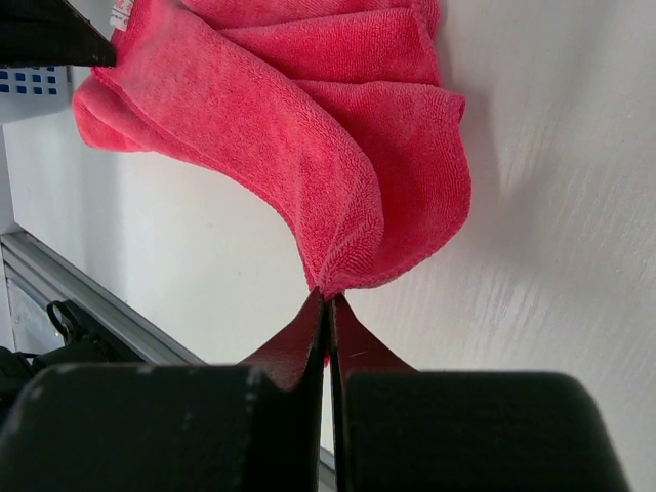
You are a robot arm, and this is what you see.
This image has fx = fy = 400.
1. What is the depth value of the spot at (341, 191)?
Its depth is about 162 millimetres.
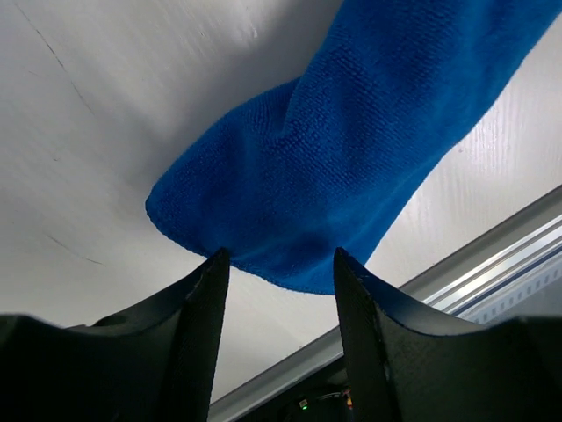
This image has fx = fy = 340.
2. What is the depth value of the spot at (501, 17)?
Its depth is about 117 millimetres.
